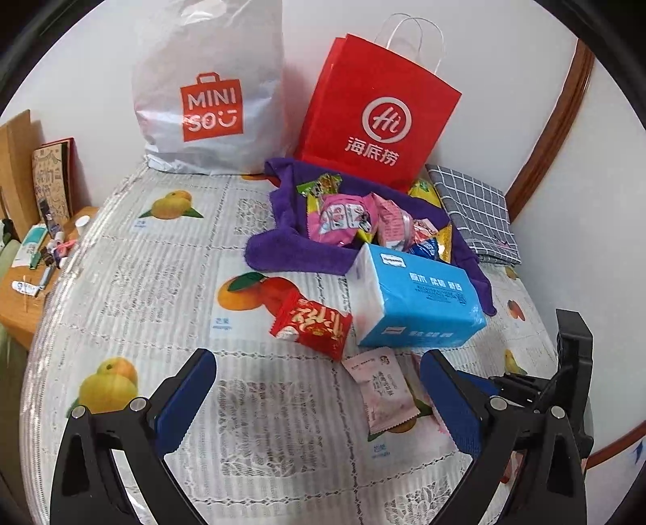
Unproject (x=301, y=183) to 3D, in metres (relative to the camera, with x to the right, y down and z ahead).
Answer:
(-0.028, -0.157, 0.379)

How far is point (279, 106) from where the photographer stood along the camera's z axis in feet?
0.956

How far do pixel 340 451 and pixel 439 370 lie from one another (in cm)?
12.3

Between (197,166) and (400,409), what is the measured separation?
1.360 feet

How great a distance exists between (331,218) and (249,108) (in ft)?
0.651

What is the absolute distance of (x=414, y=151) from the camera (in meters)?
0.381

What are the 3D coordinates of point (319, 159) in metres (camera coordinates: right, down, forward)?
(0.002, -0.206, 0.387)

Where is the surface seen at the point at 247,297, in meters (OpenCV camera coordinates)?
(-0.067, 0.016, 0.227)

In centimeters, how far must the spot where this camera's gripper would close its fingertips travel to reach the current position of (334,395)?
8.8

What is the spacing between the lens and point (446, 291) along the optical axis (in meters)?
0.237

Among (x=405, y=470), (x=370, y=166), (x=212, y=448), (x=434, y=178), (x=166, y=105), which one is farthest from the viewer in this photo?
(x=434, y=178)

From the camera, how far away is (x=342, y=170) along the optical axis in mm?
406

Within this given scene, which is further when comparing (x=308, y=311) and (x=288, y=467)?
(x=308, y=311)

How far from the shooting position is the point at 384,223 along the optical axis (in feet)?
1.041

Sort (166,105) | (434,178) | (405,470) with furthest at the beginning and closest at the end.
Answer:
(434,178)
(166,105)
(405,470)

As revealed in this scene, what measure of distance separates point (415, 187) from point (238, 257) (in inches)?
15.47

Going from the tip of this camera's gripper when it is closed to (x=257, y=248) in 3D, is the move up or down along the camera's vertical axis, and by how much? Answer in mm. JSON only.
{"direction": "up", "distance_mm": 66}

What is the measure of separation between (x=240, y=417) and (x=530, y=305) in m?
0.646

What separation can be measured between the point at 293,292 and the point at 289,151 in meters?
0.291

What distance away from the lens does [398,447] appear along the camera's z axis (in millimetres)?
171

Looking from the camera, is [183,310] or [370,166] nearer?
[183,310]

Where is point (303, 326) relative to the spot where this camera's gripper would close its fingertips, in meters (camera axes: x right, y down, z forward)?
(-0.012, 0.004, 0.074)

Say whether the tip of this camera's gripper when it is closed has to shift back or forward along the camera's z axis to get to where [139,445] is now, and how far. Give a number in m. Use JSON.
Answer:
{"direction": "back", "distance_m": 0.087}

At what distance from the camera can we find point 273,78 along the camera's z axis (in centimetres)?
24.3

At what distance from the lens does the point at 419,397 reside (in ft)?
0.700

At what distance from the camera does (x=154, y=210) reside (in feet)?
0.847

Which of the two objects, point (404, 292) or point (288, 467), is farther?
point (404, 292)
